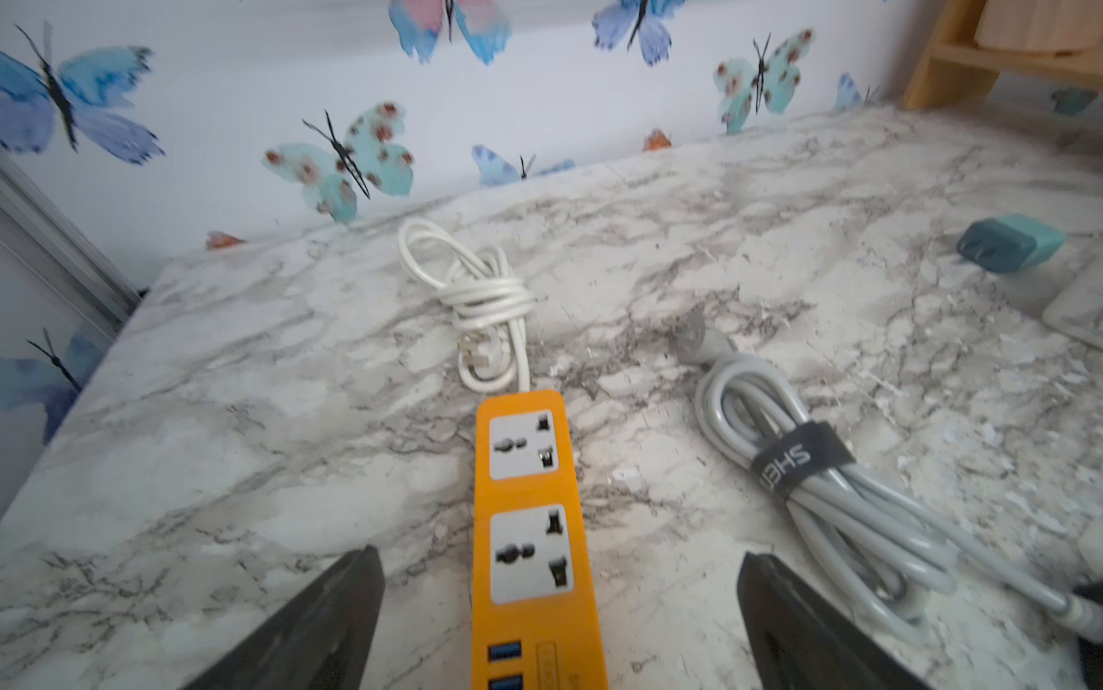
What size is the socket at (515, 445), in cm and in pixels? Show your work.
True size ≈ 3.4 cm
Opposite edges: (490, 449), (555, 440)
Size in pixels = sqrt((555 - 490)^2 + (449 - 440)^2) = 66 px
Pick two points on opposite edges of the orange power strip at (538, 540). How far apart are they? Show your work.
True size ≈ 4.9 cm
Opposite edges: (474, 540), (585, 540)
Size in pixels = 585 - 474 = 111 px
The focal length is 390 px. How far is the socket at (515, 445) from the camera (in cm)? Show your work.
Distance from the camera = focal length * true size / size in pixels = 390 * 3.4 / 66 = 20.1 cm
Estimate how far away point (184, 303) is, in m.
0.361
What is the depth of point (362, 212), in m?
0.462
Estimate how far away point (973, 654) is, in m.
0.161
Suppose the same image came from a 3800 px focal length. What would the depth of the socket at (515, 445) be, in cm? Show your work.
Distance from the camera = focal length * true size / size in pixels = 3800 * 3.4 / 66 = 195.8 cm
